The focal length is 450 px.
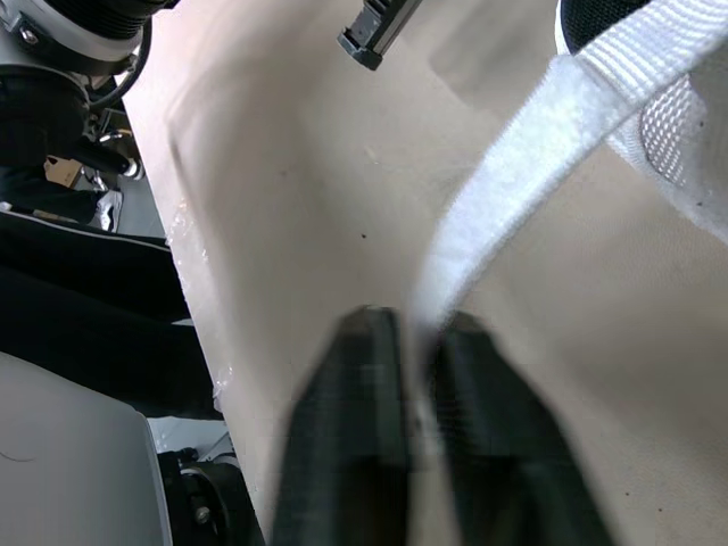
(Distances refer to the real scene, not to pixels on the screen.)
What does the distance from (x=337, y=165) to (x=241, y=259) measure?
60mm

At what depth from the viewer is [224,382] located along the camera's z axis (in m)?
0.182

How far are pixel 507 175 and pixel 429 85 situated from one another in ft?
0.306

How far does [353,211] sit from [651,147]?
0.092 m

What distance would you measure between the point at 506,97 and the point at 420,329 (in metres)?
0.080

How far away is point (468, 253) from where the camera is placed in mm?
74

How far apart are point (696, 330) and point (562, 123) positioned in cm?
5.6

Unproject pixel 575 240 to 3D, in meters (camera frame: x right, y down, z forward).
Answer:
(0.051, -0.009, 0.107)

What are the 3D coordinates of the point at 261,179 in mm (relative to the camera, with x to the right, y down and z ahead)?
(-46, -43, 196)

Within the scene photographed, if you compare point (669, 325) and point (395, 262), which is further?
point (395, 262)

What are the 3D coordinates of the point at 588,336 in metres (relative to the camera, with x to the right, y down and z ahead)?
(0.051, 0.013, 0.099)

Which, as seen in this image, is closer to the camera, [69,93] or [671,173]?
[671,173]

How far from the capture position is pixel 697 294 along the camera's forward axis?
0.089 m

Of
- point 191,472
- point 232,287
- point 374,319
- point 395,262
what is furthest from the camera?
point 191,472

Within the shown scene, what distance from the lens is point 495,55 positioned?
0.134m

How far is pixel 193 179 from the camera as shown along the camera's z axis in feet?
0.774

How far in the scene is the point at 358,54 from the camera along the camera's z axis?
0.131 metres

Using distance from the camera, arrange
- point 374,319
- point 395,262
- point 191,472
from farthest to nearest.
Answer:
point 191,472, point 395,262, point 374,319

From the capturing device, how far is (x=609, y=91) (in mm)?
61

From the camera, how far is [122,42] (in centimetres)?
19.9

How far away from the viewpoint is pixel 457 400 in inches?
2.61

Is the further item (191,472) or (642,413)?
(191,472)

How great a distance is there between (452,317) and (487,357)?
0.59 inches
